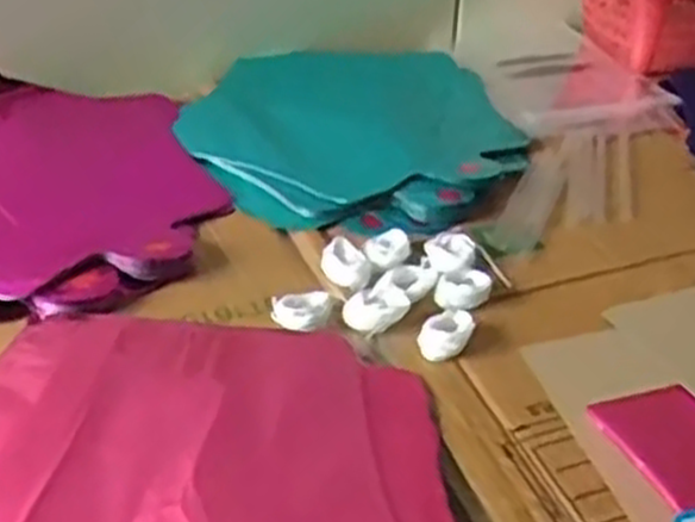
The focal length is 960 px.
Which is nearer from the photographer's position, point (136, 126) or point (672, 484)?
point (672, 484)

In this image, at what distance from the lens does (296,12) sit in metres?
0.94

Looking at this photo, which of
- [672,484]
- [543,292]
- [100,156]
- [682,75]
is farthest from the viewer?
[682,75]

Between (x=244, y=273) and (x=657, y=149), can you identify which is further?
(x=657, y=149)

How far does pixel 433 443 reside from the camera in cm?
42.4

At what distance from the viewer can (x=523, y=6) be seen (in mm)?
899

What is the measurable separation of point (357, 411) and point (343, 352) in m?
0.04

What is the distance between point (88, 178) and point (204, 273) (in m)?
0.11

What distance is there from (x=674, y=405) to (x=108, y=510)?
250mm

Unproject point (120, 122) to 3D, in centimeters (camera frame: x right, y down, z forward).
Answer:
(-15.7, -9.6, 66.3)

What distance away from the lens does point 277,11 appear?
0.95 meters

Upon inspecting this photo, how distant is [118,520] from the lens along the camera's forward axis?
375mm

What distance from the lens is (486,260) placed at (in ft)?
1.72

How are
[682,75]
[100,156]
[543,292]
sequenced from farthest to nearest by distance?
[682,75], [100,156], [543,292]

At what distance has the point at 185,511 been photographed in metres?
0.38

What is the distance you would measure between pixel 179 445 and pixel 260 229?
7.59 inches

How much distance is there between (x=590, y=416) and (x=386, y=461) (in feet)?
0.33

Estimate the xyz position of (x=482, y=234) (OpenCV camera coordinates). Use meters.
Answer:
(0.079, -0.016, 0.558)

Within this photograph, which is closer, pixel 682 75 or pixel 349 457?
pixel 349 457

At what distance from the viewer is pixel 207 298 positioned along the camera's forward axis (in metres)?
0.51

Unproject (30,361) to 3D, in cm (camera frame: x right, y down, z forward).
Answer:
(-15.2, 4.8, 45.7)

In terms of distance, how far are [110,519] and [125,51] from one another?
482 mm

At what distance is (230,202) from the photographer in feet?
1.93
